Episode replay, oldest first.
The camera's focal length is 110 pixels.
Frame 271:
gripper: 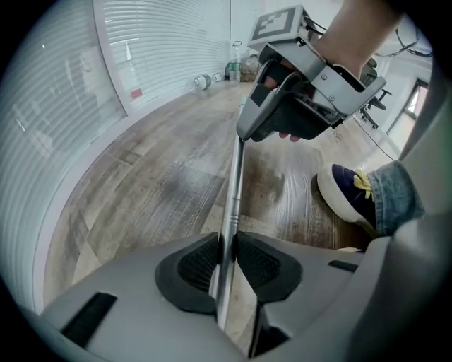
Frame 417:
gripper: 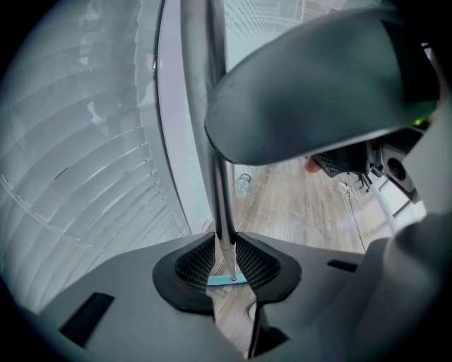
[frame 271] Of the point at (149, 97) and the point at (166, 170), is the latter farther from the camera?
nope

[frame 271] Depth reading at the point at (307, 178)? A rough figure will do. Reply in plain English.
It's 17 cm away.

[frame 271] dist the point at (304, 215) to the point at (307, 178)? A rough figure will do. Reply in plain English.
Estimated: 8 cm.

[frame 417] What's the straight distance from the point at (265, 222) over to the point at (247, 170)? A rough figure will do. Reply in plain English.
The distance is about 45 cm.

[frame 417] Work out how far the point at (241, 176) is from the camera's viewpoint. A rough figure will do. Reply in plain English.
Depth: 73 cm.

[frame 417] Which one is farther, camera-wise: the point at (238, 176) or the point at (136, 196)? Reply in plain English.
It's the point at (238, 176).

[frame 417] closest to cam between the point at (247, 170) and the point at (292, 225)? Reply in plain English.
Pretty sure it's the point at (292, 225).

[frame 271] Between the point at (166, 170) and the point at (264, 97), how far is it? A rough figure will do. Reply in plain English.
Estimated: 18 cm.

